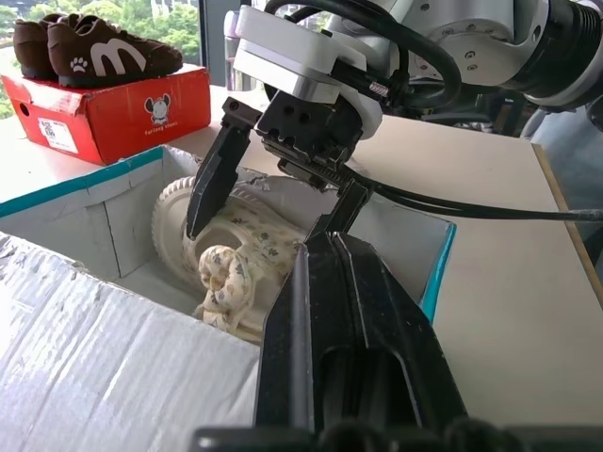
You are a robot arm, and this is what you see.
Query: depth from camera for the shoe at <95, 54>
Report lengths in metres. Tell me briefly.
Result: Measured from the camera, the shoe at <95, 54> is 0.397 metres away.
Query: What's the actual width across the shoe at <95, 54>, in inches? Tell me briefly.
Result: The physical width of the shoe at <95, 54> comes out to 2.4 inches.
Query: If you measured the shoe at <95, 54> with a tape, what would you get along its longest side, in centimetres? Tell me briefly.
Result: Judging from the image, the shoe at <95, 54> is about 14.1 centimetres long.
